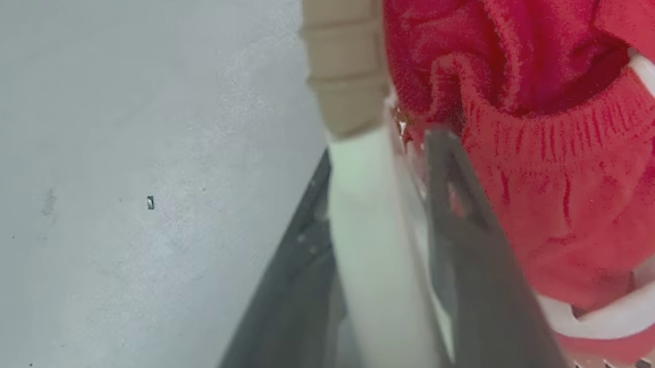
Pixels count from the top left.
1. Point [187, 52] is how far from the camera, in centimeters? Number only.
22.4
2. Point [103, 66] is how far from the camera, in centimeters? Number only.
22.5
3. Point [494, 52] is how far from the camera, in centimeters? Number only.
17.6
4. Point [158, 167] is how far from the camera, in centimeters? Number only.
23.2
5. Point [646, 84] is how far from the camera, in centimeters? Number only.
15.6
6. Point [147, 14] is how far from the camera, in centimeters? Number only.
22.1
